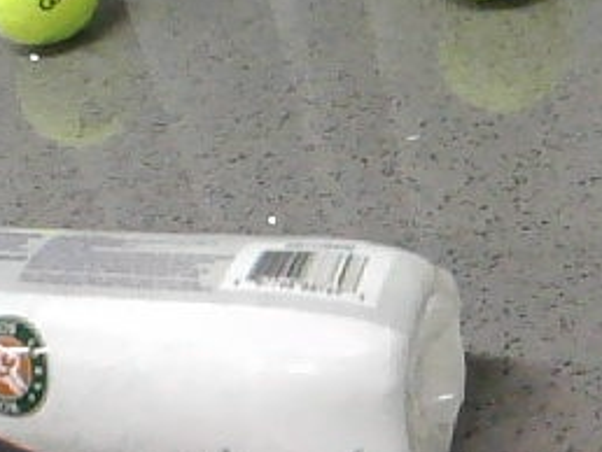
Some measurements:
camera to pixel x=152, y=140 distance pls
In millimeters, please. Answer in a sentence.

In camera coordinates, pixel x=152, y=140 has a depth of 533 mm.

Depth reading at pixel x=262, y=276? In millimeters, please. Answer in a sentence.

Pixel x=262, y=276 lies at roughly 309 mm from the camera.

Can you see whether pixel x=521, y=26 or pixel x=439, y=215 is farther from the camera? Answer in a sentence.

Of pixel x=521, y=26 and pixel x=439, y=215, the one farther from the camera is pixel x=521, y=26.

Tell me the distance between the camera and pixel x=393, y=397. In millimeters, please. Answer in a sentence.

From where the picture was taken, pixel x=393, y=397 is about 286 mm away.

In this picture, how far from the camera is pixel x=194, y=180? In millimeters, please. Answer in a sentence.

In this image, the depth of pixel x=194, y=180 is roughly 499 mm.

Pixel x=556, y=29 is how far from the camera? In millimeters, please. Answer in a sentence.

The distance between the camera and pixel x=556, y=29 comes out to 536 mm.

